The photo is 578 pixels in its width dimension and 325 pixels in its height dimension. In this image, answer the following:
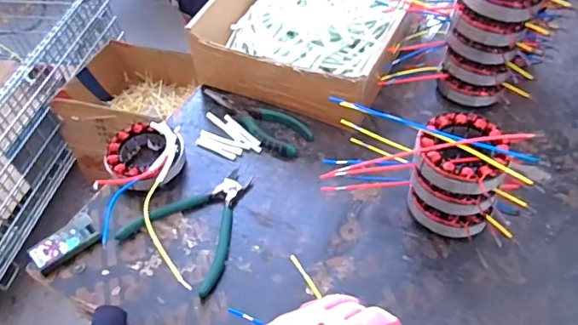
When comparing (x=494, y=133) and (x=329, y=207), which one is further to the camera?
(x=329, y=207)

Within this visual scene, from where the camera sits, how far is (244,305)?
18.42 inches

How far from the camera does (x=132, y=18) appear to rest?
2.186m

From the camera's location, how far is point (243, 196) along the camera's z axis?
0.550 metres

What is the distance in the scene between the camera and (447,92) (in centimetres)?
64.1

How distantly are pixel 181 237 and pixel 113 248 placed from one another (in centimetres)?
7.0

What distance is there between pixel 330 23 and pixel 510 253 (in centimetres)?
37.2

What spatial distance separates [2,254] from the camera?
1015 millimetres

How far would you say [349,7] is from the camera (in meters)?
0.682

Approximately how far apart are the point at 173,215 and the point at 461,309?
310 mm

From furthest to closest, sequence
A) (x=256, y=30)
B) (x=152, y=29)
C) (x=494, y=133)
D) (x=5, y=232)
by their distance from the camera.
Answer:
(x=152, y=29) → (x=5, y=232) → (x=256, y=30) → (x=494, y=133)

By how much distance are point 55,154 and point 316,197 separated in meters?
0.819

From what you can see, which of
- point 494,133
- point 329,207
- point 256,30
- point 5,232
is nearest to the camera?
point 494,133

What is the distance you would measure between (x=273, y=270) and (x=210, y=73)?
0.937ft

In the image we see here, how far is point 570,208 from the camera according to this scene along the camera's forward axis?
52.8 centimetres

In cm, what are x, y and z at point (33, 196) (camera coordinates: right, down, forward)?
(-56.8, 7.5, 108.6)

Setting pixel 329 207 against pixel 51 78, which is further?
pixel 51 78

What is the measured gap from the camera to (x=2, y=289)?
1032mm

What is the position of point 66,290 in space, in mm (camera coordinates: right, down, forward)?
(-220, 127, 483)

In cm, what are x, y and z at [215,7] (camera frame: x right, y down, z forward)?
(-9.8, -20.7, 65.1)

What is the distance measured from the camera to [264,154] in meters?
0.592

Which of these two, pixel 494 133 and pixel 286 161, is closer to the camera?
pixel 494 133

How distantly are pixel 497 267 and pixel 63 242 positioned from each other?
1.445 ft
